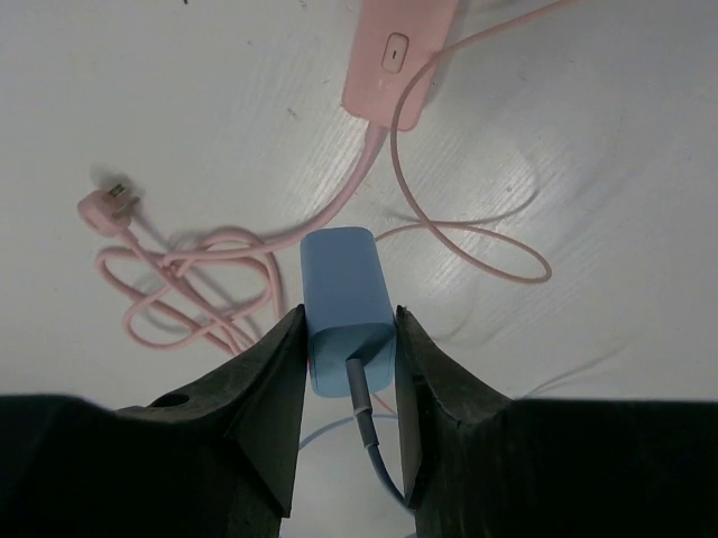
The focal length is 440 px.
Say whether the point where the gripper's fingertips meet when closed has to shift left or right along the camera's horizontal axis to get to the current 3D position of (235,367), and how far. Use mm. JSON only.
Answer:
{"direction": "left", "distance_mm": 24}

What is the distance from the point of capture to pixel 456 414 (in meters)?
0.07

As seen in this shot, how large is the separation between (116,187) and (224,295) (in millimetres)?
123

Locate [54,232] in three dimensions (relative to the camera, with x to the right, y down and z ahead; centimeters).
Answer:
(-28.7, -3.2, 40.0)

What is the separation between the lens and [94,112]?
0.31 metres

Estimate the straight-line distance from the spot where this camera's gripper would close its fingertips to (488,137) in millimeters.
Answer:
164

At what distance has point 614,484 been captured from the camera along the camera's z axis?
0.03m

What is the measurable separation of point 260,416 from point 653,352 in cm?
33.5

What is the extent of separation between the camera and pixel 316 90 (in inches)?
10.50

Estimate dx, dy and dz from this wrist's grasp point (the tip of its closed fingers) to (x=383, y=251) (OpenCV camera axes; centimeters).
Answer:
(1.6, -3.0, 17.7)

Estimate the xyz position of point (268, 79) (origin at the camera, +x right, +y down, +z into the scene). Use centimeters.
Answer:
(-6.1, -11.6, 27.0)

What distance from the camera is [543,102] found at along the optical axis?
0.792ft

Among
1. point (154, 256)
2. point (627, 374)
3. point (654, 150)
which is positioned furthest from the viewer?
point (154, 256)

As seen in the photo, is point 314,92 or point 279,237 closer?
point 314,92

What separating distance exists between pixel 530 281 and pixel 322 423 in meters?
0.29

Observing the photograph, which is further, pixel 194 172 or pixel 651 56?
pixel 194 172

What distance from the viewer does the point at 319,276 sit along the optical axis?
141mm

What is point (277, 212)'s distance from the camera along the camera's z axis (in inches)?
12.88

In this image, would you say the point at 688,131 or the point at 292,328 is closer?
the point at 292,328

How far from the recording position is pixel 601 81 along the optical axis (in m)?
0.23

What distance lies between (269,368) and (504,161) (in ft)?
0.71

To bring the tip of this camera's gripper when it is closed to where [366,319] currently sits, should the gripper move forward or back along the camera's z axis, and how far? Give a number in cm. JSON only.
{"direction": "back", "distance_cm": 1.8}

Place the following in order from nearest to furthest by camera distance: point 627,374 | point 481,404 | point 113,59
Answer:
1. point 481,404
2. point 113,59
3. point 627,374

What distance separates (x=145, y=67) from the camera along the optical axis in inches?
11.21

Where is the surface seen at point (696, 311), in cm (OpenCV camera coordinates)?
(22.2, 3.0, 29.5)

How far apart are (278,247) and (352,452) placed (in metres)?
0.28
